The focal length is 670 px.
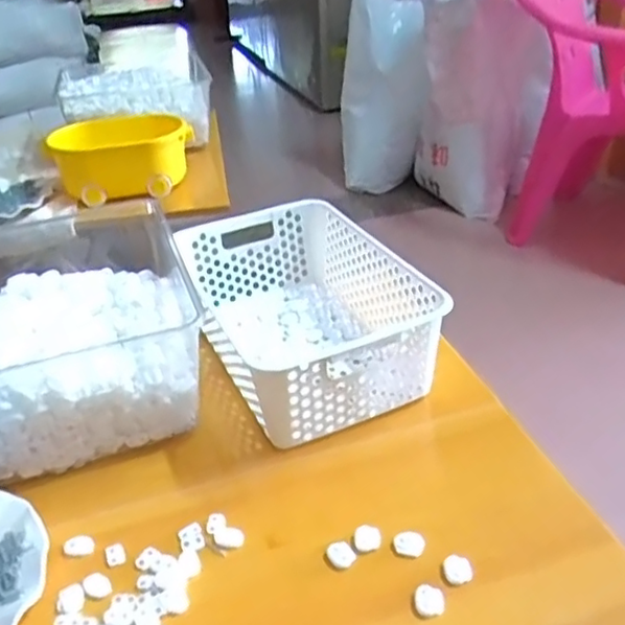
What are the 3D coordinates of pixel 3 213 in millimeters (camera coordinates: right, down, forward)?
(-504, -161, 1087)

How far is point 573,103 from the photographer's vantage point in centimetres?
176.1

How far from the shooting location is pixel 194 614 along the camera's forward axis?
0.493 metres

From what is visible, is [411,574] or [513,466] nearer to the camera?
[411,574]

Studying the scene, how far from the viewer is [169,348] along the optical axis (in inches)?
25.02

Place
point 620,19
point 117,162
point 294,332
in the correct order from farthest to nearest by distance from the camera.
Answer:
1. point 620,19
2. point 117,162
3. point 294,332

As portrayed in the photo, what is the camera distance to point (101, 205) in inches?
44.84

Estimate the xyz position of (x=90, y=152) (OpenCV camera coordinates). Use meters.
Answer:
(-0.368, -0.266, 1.102)

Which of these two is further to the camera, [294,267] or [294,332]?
[294,267]

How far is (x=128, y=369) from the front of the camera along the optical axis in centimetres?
62.5

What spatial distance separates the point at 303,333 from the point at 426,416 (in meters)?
0.173

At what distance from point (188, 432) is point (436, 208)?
1.632 m

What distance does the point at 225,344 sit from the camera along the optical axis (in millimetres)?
762

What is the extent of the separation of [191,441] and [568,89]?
1.555m

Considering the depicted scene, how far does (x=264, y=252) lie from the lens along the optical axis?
0.837 m

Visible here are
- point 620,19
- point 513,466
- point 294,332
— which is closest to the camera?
point 513,466

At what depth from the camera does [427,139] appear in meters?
2.139

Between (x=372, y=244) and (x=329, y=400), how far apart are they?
0.208m

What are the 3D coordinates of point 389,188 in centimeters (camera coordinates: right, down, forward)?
(26.3, -42.5, 228.4)

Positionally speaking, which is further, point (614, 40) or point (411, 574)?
point (614, 40)

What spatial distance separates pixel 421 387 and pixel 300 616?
0.836 feet

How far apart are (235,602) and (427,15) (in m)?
1.852

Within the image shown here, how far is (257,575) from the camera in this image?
519mm
